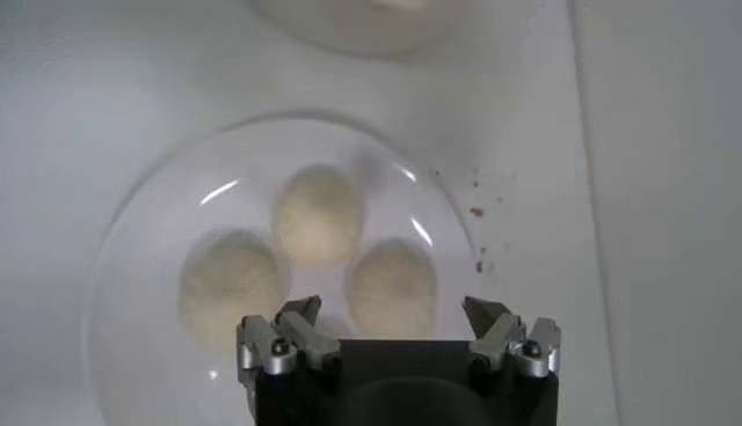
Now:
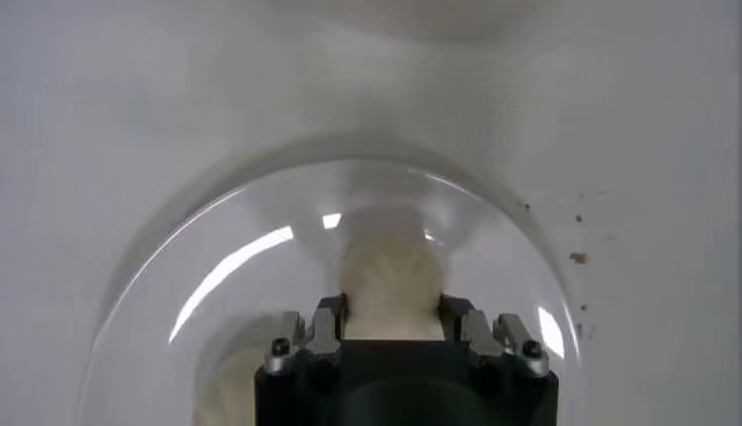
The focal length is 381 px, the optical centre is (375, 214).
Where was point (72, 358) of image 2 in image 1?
[91, 233]
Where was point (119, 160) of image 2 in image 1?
[148, 84]
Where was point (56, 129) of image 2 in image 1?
[103, 58]
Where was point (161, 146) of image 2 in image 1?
[181, 77]
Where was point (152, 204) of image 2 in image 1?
[169, 119]
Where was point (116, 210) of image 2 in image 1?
[141, 121]
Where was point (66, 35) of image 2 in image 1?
out of view
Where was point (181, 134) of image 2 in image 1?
[197, 70]
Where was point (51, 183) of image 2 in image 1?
[94, 97]
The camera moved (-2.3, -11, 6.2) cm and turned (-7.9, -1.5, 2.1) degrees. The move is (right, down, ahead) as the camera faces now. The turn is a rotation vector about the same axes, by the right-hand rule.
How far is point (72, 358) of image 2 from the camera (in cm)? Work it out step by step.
In image 1: (91, 233)
Lens distortion: small
Corrected for the turn = (91, 233) rotated by (7.9, 1.5, -2.1) degrees = (106, 191)
Parallax in y = 191 - 358 = -167 px
Pixels from centre = 191 - 214 = -23 px
Depth = (focal length * move down - pixels from centre * move ahead) / parallax = (381 * (-11) - (-23) * 6.2) / (-167) = (-4191 - (-142.6)) / (-167) = -4048.4 / (-167) = 24.2 cm
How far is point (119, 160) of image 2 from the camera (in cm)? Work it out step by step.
In image 1: (148, 84)
Lens distortion: small
Corrected for the turn = (148, 84) rotated by (7.9, 1.5, -2.1) degrees = (143, 34)
Parallax in y = 34 - 160 = -126 px
Pixels from centre = 34 - 214 = -180 px
Depth = (focal length * move down - pixels from centre * move ahead) / parallax = (381 * (-11) - (-180) * 6.2) / (-126) = (-4191 - (-1116)) / (-126) = -3075 / (-126) = 24.4 cm
